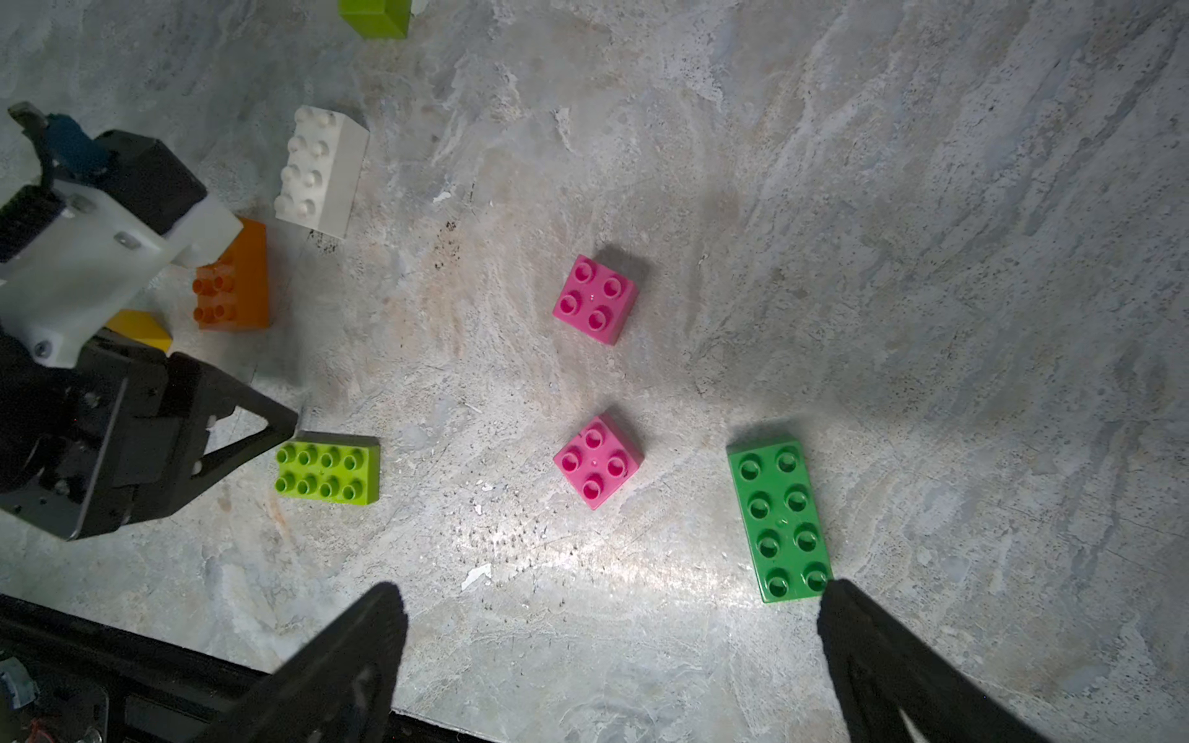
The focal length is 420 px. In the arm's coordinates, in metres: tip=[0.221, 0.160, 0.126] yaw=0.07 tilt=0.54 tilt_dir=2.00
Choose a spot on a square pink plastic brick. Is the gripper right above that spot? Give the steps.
Square pink plastic brick: pixel (597, 460)
Where the gripper would land: (656, 482)
Offset right in the image ~ -0.026 m
Offset up in the image ~ 0.012 m
Image right, in the arm's axes = (cos(yaw), sin(yaw)) = (cos(0.07), sin(0.07)) = (0.998, 0.070)
Image up, in the arm's axes = (-sin(yaw), cos(yaw)) = (-0.070, 0.998)
Move = offset right * image right + offset up * image up = -0.026 * (0.998, 0.070) + 0.012 * (-0.070, 0.998) = (-0.027, 0.010) m
Target = tip + move = (0.221, 0.160) + (-0.027, 0.010) = (0.194, 0.170) m
Distance to move = sqrt((-0.027)**2 + 0.010**2) = 0.029 m
Lined up (within 0.02 m)? 0.029 >= 0.02, so no
